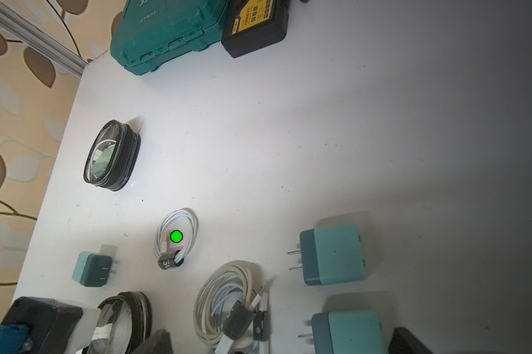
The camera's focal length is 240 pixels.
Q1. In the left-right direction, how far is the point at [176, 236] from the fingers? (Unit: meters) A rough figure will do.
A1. left: 0.13 m

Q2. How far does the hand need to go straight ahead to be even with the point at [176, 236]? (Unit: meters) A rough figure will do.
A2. 0.20 m

